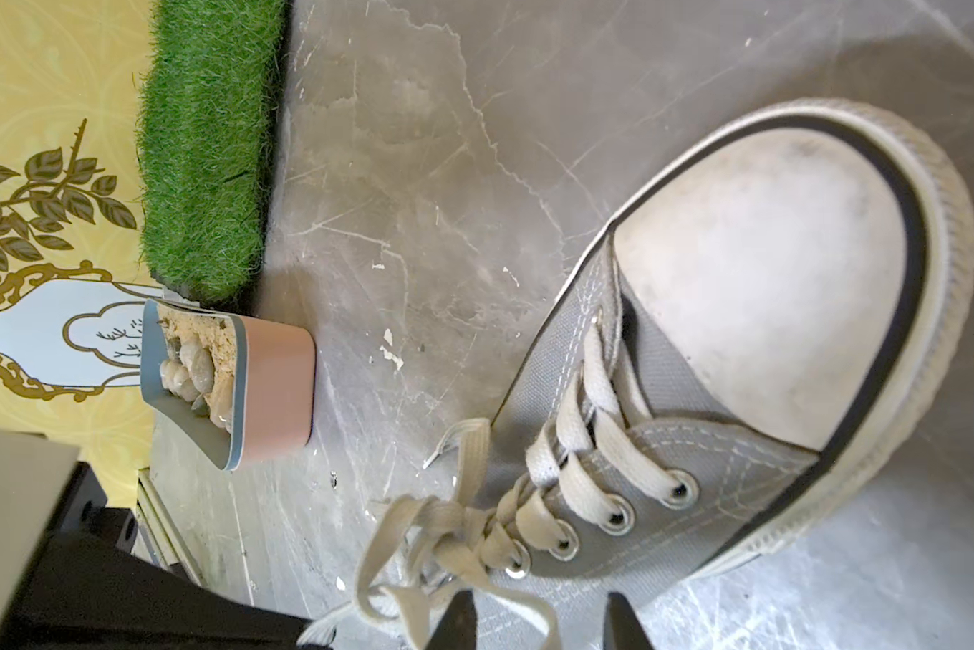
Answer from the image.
Check whether the end effector's approach axis comes within 3 cm of the shoe @ column 731, row 373. True or false?
Answer: false
